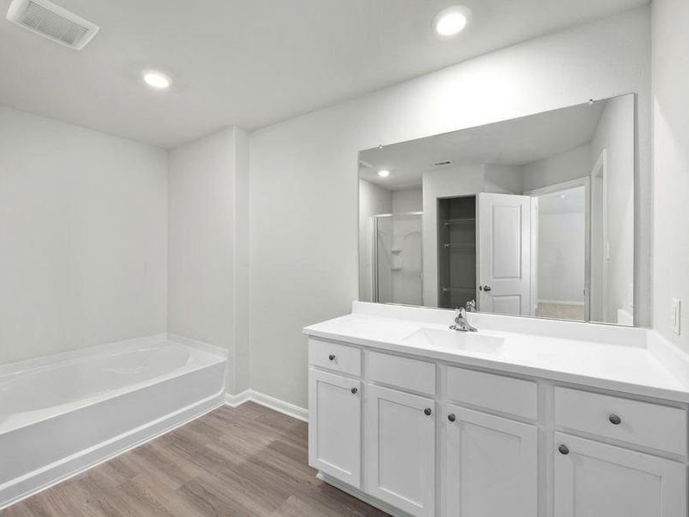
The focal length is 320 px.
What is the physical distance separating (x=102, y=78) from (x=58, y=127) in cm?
107

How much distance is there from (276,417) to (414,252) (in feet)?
5.84

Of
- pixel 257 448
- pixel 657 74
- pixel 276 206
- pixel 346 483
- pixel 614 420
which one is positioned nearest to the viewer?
pixel 614 420

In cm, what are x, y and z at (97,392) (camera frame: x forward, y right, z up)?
(279, -219, -119)

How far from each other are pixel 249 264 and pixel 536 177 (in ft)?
7.73

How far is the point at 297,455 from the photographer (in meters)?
2.15

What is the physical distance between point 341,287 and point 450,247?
86 cm

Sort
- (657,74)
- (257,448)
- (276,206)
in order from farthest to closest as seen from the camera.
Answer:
1. (276,206)
2. (257,448)
3. (657,74)

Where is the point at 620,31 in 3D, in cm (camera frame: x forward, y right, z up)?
(154, 129, 106)

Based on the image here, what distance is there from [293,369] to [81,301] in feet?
6.63

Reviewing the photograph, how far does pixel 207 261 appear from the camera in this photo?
3073mm

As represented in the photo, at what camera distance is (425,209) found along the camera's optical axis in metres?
2.10

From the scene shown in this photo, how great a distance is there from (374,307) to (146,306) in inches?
99.3

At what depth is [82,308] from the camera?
285 cm

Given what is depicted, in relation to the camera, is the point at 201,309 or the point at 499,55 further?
the point at 201,309

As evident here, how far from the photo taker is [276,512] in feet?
5.50

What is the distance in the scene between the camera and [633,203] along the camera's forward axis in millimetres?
1517

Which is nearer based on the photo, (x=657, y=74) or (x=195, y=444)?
(x=657, y=74)

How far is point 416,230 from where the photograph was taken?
215 cm

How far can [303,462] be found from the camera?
6.82 feet

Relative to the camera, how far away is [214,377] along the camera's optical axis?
112 inches

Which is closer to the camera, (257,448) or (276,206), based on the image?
(257,448)

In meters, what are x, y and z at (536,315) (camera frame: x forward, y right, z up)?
(1.77, 1.03, -0.31)
